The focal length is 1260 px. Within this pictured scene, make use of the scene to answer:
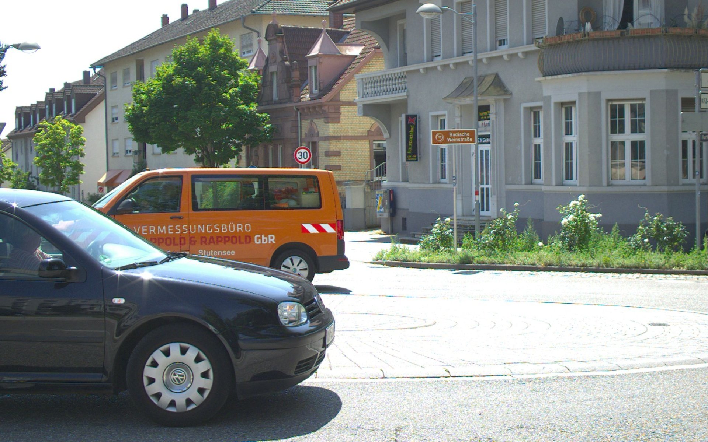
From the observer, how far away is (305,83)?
55464 millimetres

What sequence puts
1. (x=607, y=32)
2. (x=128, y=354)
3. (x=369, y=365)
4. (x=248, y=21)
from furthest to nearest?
(x=248, y=21) > (x=607, y=32) > (x=369, y=365) > (x=128, y=354)

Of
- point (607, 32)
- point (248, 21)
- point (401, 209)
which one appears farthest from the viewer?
point (248, 21)

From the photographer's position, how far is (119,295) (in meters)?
7.53

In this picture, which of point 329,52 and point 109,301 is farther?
point 329,52

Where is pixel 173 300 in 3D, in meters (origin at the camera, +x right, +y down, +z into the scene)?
(-1.06, 0.49, 7.52)

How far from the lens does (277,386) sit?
28.8ft

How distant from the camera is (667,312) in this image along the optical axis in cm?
1610

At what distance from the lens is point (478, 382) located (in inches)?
363

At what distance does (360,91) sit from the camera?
174 ft

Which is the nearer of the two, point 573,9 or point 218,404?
point 218,404

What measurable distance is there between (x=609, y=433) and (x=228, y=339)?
2.35m

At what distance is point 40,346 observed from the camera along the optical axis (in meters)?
7.58

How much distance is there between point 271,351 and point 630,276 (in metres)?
17.0

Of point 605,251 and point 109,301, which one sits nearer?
point 109,301

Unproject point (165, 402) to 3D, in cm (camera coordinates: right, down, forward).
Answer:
(-111, 110, 753)

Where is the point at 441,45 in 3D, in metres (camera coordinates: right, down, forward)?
(2.99, -5.61, 41.76)

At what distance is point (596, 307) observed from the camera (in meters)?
17.4

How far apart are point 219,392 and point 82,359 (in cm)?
83

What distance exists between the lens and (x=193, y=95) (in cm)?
5510

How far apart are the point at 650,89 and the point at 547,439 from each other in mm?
25797

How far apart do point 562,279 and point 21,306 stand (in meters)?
16.7

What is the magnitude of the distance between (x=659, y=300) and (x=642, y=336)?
5892 mm
